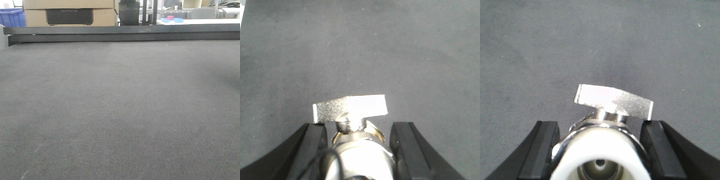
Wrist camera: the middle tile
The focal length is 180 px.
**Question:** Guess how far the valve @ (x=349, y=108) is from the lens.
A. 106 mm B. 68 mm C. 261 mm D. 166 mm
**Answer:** A. 106 mm

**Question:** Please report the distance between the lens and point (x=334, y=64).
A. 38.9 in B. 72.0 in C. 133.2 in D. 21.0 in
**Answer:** D. 21.0 in

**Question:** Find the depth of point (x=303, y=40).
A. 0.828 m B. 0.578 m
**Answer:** B. 0.578 m

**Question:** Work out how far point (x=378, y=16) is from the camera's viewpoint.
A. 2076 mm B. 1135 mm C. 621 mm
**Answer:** C. 621 mm

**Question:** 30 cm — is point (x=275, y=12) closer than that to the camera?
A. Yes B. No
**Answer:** B. No

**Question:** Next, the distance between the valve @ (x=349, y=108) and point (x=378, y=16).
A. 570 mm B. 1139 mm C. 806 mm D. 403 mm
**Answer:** A. 570 mm

